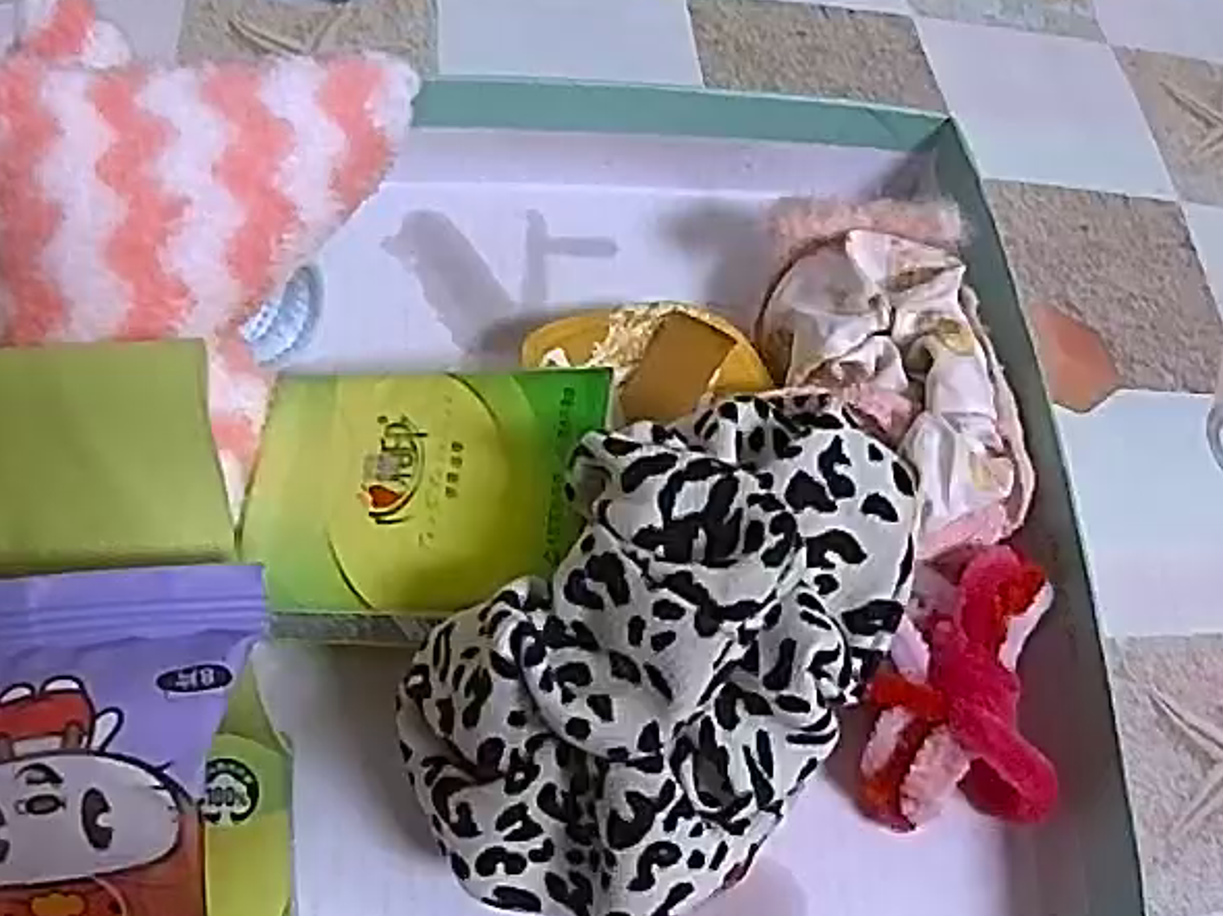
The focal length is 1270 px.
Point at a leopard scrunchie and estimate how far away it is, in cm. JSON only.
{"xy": [656, 664], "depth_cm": 17.1}
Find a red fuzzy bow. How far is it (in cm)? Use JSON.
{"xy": [964, 726], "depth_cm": 20.8}
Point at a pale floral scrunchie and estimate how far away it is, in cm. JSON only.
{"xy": [925, 332], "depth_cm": 22.9}
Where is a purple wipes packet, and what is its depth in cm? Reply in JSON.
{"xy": [96, 894], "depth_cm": 14.8}
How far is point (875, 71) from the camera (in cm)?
30.5
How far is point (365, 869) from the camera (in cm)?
21.7
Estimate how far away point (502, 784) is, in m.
0.18
